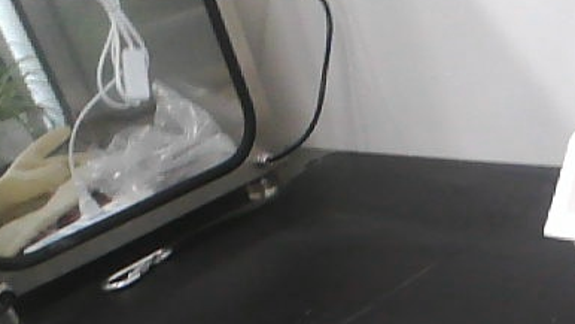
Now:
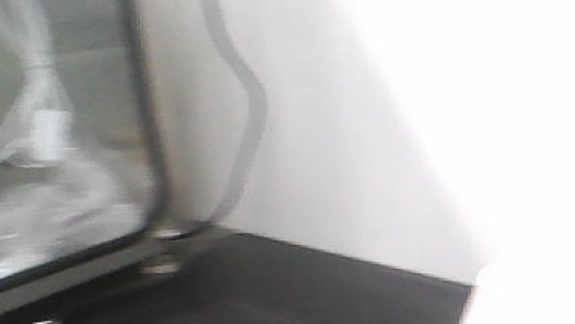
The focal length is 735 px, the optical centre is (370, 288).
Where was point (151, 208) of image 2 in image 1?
[243, 135]
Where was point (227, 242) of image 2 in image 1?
[320, 163]
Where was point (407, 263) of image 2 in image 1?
[500, 155]
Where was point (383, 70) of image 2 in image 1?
out of view
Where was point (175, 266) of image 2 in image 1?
[272, 190]
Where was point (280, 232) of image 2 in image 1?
[372, 145]
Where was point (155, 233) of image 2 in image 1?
[251, 158]
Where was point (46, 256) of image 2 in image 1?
[154, 189]
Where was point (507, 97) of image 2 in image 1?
out of view
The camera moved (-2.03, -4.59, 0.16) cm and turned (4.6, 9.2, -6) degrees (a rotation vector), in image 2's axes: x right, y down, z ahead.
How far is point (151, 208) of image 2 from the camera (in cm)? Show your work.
Match in image 1: (243, 135)
Lens distortion: small
Corrected for the turn = (243, 135) rotated by (-4.6, -9.2, 6) degrees = (134, 172)
Shift in y = 172 − 208 = -36 px
Pixels from centre = 172 − 288 = -116 px
Depth = (focal length × move down − pixels from centre × move ahead) / shift = (735 × (-4.59) − (-116) × 0.16) / (-36) = (-3373.65 − (-18.56)) / (-36) = -3355.09 / (-36) = 93.2 cm
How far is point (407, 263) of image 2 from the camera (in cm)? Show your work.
Match in image 1: (500, 155)
Lens distortion: small
Corrected for the turn = (500, 155) rotated by (-4.6, -9.2, 6) degrees = (390, 225)
Shift in y = 225 − 263 = -38 px
Pixels from centre = 225 − 288 = -63 px
Depth = (focal length × move down − pixels from centre × move ahead) / shift = (735 × (-4.59) − (-63) × 0.16) / (-38) = (-3373.65 − (-10.08)) / (-38) = -3363.57 / (-38) = 88.5 cm
